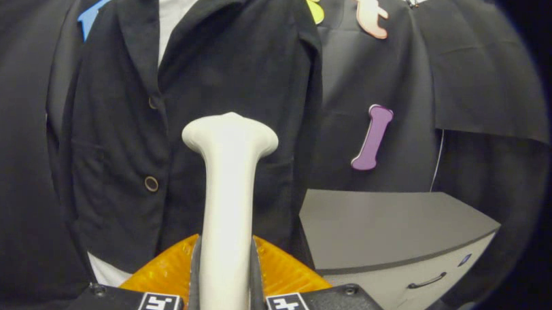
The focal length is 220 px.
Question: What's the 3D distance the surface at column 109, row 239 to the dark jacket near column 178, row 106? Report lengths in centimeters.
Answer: 26.9 cm

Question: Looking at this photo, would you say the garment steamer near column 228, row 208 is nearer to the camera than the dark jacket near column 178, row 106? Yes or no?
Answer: yes

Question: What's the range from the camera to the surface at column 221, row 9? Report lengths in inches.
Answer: 9.4 in

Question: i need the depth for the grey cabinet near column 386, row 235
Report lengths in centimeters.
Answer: 29.0 cm

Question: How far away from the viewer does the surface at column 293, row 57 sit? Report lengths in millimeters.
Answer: 284 mm

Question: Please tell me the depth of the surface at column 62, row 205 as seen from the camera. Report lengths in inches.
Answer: 10.6 in

